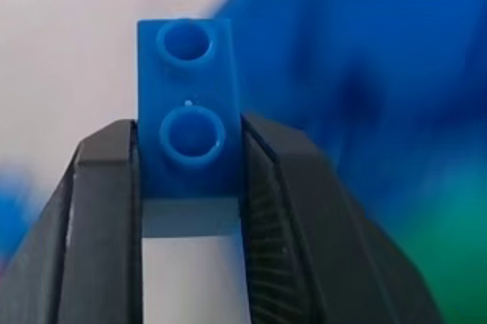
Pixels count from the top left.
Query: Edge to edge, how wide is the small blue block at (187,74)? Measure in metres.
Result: 0.016 metres
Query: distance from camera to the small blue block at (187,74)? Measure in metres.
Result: 0.102 metres
